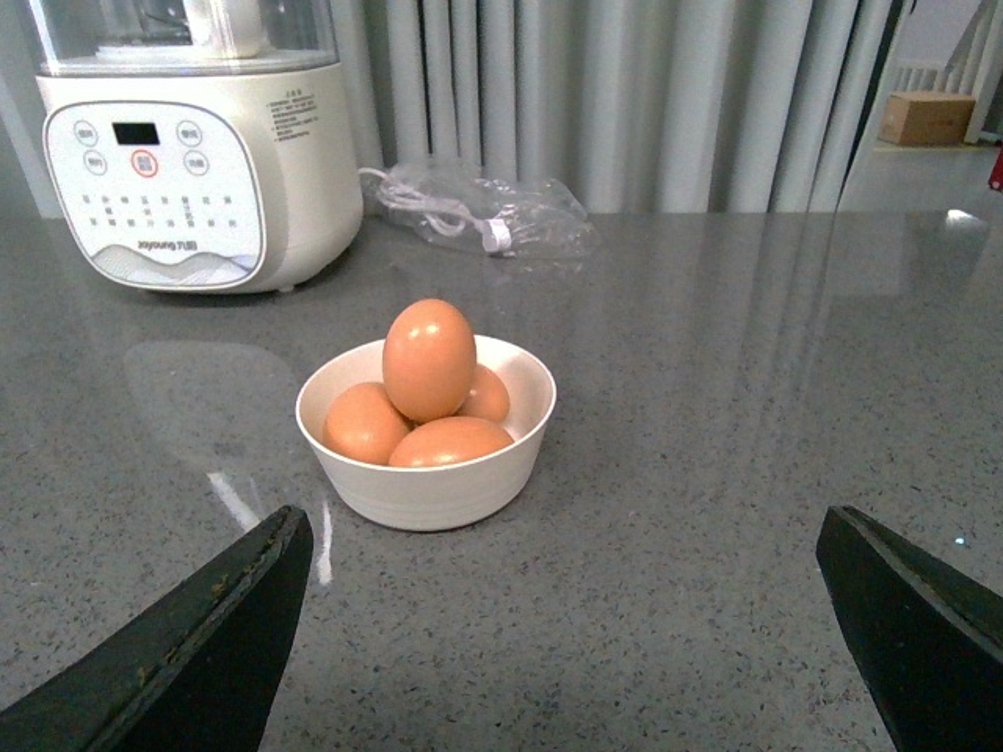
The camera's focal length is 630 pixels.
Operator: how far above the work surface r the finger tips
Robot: around 0.12 m
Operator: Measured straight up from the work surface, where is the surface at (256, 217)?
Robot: around 0.08 m
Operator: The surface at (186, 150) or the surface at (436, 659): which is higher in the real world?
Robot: the surface at (186, 150)
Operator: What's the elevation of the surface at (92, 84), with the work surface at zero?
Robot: around 0.16 m
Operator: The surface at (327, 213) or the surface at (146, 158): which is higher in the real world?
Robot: the surface at (146, 158)
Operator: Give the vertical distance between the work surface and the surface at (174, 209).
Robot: around 0.08 m
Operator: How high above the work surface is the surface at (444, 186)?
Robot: around 0.05 m
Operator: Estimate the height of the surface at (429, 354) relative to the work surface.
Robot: around 0.07 m
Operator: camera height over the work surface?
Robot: around 0.20 m
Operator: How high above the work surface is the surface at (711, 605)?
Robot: around 0.00 m
